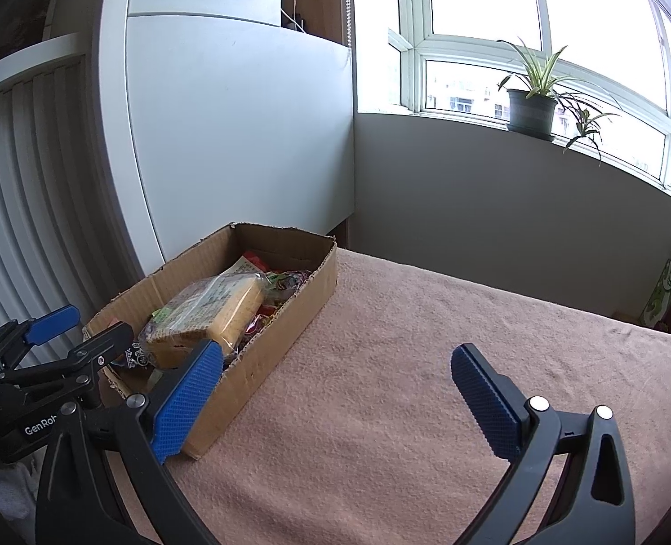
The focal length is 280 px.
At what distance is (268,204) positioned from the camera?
20.40 inches

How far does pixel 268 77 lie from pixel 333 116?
254 mm

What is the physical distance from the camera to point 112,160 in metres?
0.22

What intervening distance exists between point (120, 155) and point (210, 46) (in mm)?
213

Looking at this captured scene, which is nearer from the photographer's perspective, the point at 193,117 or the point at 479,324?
the point at 479,324

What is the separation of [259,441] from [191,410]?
13.2 cm

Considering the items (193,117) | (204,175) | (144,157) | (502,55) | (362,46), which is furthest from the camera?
(502,55)

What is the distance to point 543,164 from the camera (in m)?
0.52

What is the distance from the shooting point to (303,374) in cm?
23.8

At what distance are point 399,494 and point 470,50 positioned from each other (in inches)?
63.28

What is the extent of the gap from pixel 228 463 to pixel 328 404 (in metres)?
0.10

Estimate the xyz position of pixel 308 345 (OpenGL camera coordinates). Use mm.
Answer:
(-26, -72, -269)

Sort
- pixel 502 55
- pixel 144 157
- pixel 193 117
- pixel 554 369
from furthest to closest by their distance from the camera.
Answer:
1. pixel 502 55
2. pixel 193 117
3. pixel 144 157
4. pixel 554 369

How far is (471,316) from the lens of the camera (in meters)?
0.29

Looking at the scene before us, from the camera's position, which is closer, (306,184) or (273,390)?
(273,390)

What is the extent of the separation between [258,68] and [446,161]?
523 millimetres

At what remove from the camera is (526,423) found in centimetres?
5.6

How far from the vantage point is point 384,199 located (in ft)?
2.64

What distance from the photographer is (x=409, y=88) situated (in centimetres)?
115.7

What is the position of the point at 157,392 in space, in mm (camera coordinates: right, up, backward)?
(-57, -39, -69)

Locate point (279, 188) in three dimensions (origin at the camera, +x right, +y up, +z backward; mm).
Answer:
(-113, 169, -532)

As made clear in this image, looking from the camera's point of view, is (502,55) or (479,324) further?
(502,55)

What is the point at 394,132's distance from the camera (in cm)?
68.8
